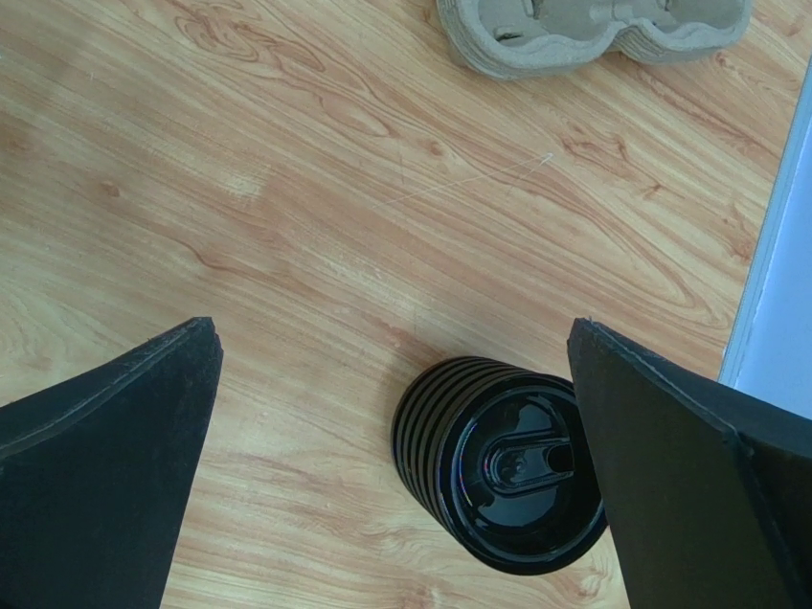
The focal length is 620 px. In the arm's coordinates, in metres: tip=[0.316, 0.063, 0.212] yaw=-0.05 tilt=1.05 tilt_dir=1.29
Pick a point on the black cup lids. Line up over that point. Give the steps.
Black cup lids: pixel (508, 462)
Going straight down, the gripper lands at: (262, 336)
Gap right in the image ≈ 0.105 m
Gap up in the image ≈ -0.060 m
Image right, in the arm's axes = (cos(yaw), sin(yaw)) = (cos(-0.05), sin(-0.05)) = (0.999, -0.050)
Image up, in the arm's axes = (-sin(yaw), cos(yaw)) = (0.050, 0.999)
Move = gap right × image right + gap up × image up = 0.105 × (0.999, -0.050) + (-0.060) × (0.050, 0.999) = (0.102, -0.065) m
Target = tip + move = (0.316, 0.063) + (0.102, -0.065) = (0.418, -0.002) m
Distance to move = √(0.102² + (-0.065)²) = 0.121 m
Lined up already (within 0.02 m)? 0.121 ≥ 0.02, so no
